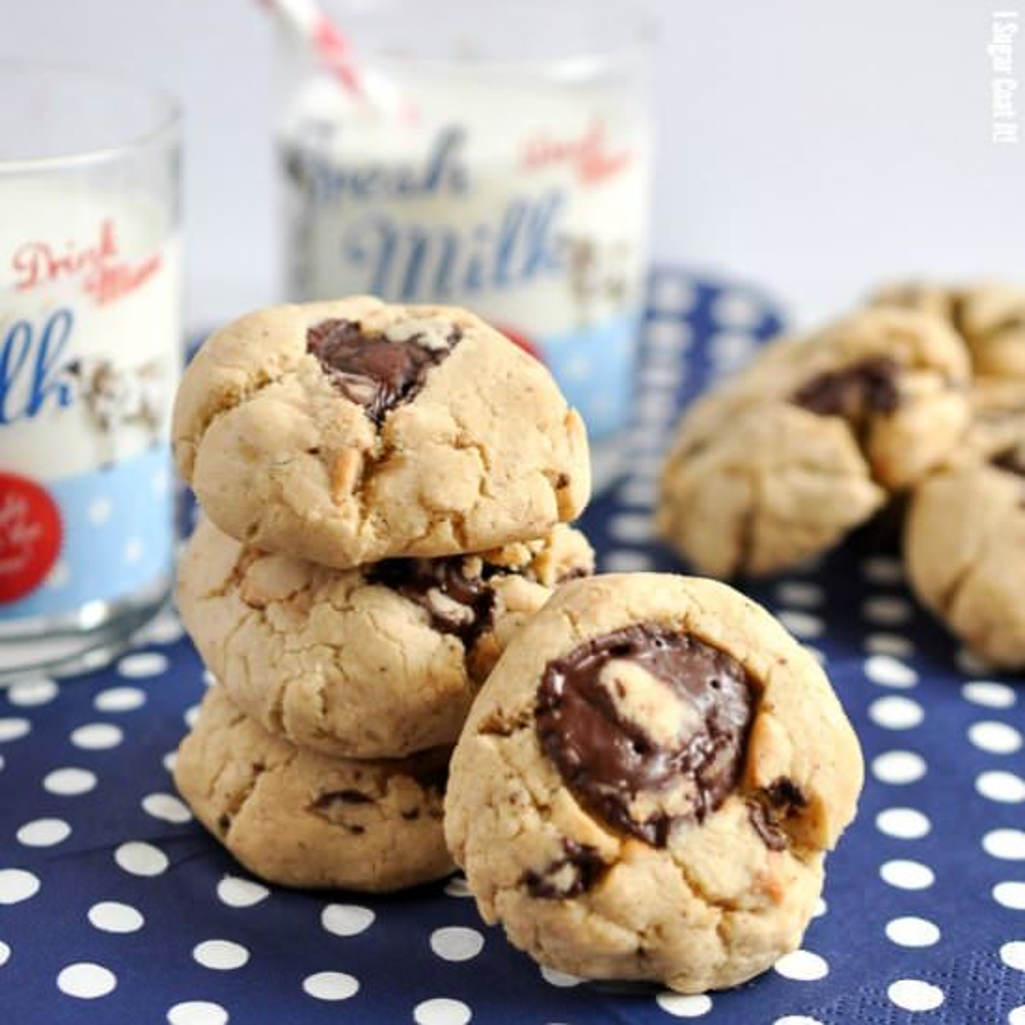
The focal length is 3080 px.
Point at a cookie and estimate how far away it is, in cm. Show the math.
Location: (651, 783)
Endpoints: (614, 977), (692, 582)
Size in the image = √((692 − 614)² + (977 − 582)²) = 403 px
Physical size ≈ 6.0 cm
Depth = focal length × physical size / size in the image = 3080 × 6.0 / 403 = 45.9 cm
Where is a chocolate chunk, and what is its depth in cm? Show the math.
Location: (627, 746)
Endpoints: (537, 727), (748, 727)
Size in the image = 748 − 537 = 211 px
Physical size ≈ 3.2 cm
Depth = focal length × physical size / size in the image = 3080 × 3.2 / 211 = 46.7 cm
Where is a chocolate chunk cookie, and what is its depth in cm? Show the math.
Location: (362, 634)
Endpoints: (198, 645), (589, 571)
Size in the image = √((589 − 198)² + (645 − 571)²) = 398 px
Physical size ≈ 6.2 cm
Depth = focal length × physical size / size in the image = 3080 × 6.2 / 398 = 48.0 cm
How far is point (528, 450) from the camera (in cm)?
47.3
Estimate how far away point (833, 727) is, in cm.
47.3
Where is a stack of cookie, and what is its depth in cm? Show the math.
Location: (358, 573)
Endpoints: (302, 886), (409, 310)
Size in the image = √((409 − 302)² + (886 − 310)²) = 586 px
Physical size ≈ 9.1 cm
Depth = focal length × physical size / size in the image = 3080 × 9.1 / 586 = 47.8 cm
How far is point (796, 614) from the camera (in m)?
0.618
